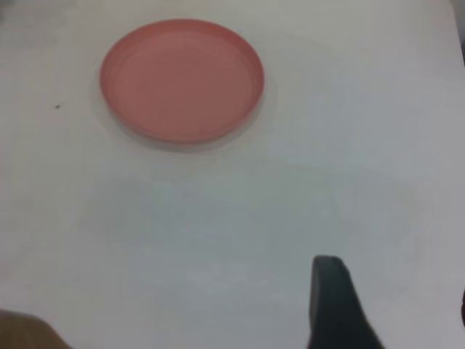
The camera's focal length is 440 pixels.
**Quick check: width of the round salmon-pink matte plate @ (x=183, y=80)?**
20 cm

